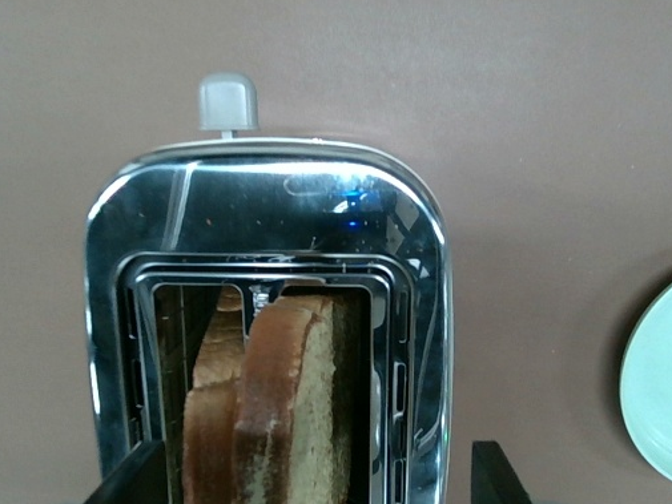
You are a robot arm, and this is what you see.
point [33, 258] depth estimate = 16 in
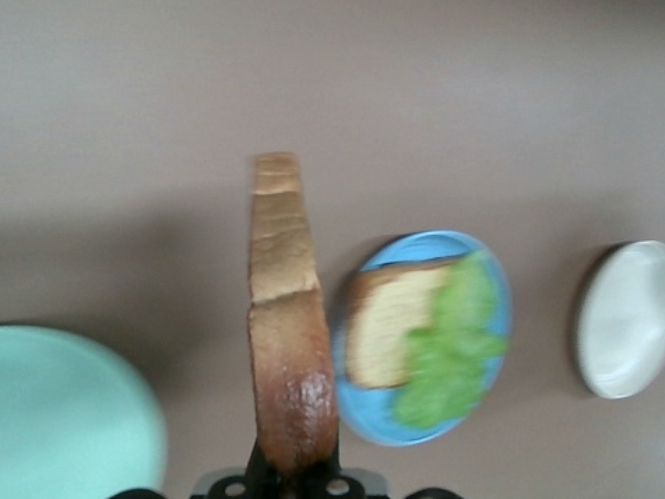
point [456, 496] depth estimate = 5 in
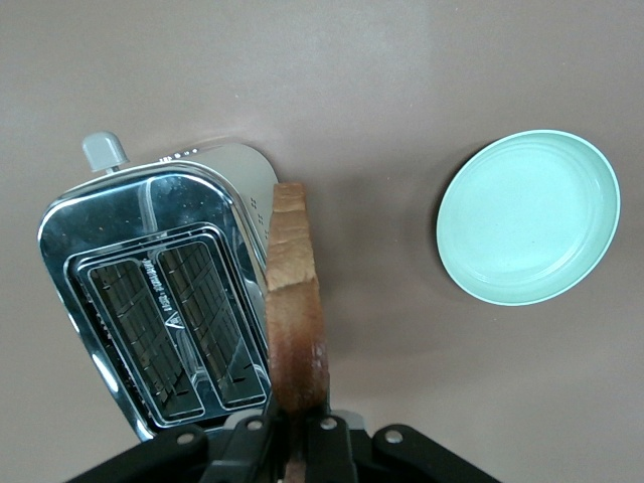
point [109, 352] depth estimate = 12 in
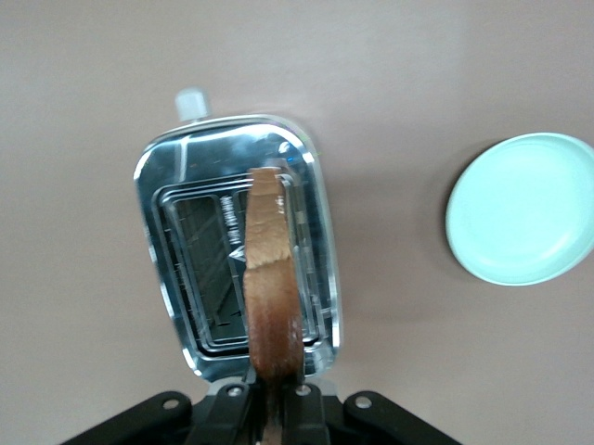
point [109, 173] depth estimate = 19 in
